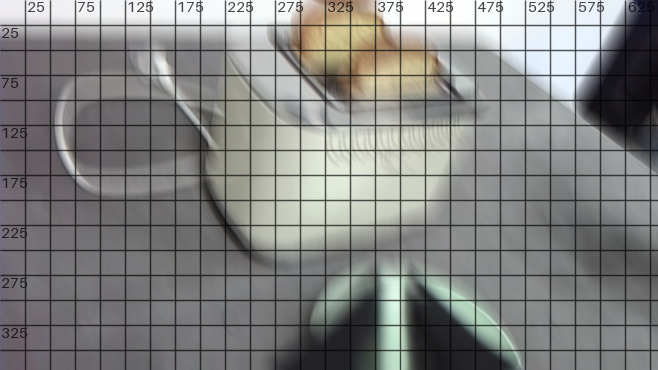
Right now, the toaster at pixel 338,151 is thirty-five centimetres from the gripper tips.
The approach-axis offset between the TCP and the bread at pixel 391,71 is thirty-eight centimetres.
